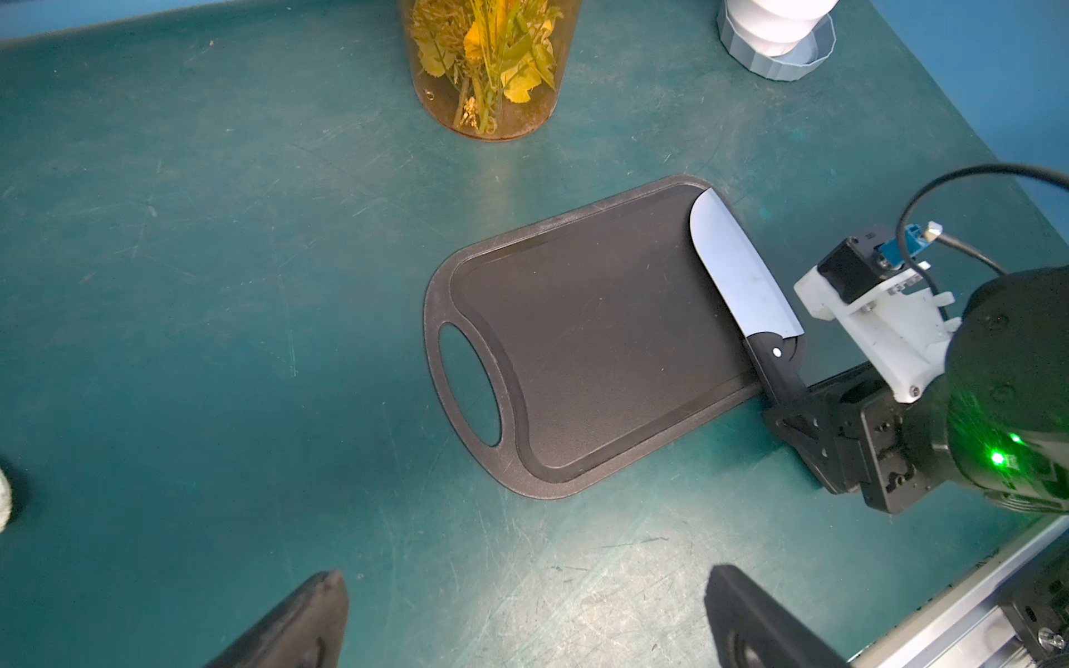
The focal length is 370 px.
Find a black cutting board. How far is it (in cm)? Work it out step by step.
Pixel: (588, 309)
Edges: (439, 397), (722, 300)
Size in pixels = √((722 - 439)² + (397 - 300)²) = 299 px
Physical size ≈ 25.3 cm
Depth = focal length × physical size / size in pixels = 370 × 25.3 / 299 = 31.3 cm
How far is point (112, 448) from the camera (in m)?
0.242
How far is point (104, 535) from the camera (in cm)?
23.0
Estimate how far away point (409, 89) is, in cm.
34.6
